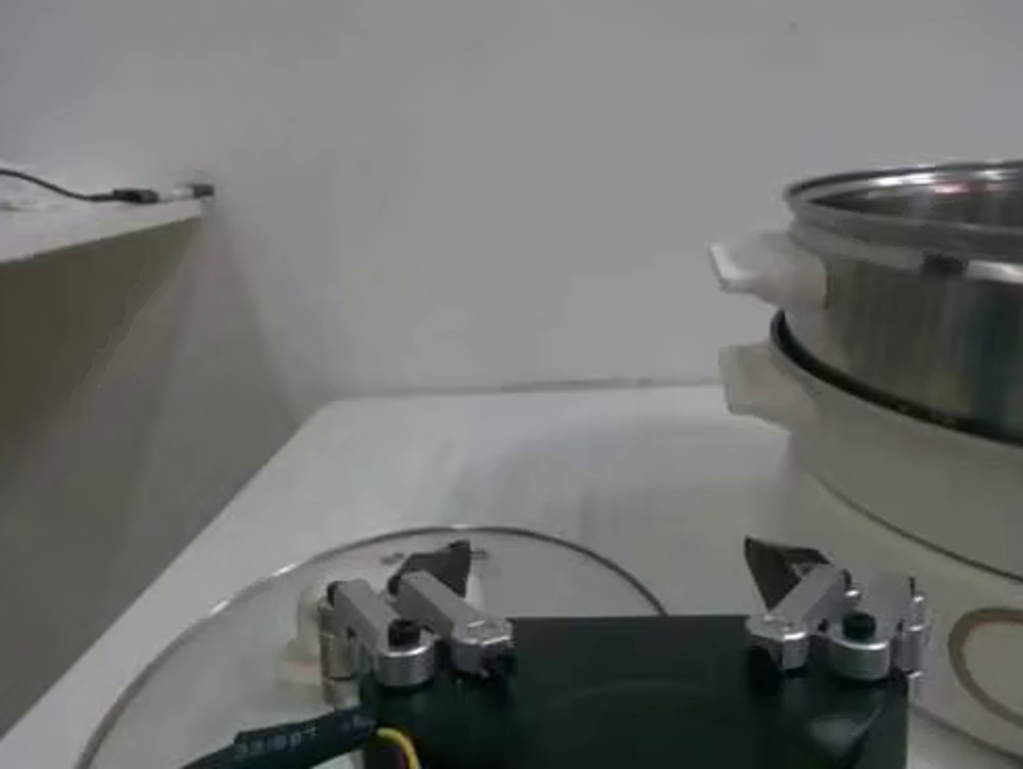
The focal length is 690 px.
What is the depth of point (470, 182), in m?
0.638
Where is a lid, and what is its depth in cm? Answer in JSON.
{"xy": [230, 680], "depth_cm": 35.5}
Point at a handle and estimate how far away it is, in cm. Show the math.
Pixel: (765, 268)
Endpoints: (715, 270), (825, 270)
Apparent span = 825 - 715 = 110 px
True span: about 4.8 cm
Distance = focal length * true span / apparent span = 690 * 4.8 / 110 = 30.1 cm
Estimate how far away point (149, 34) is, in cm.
60.3
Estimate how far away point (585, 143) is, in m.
0.618
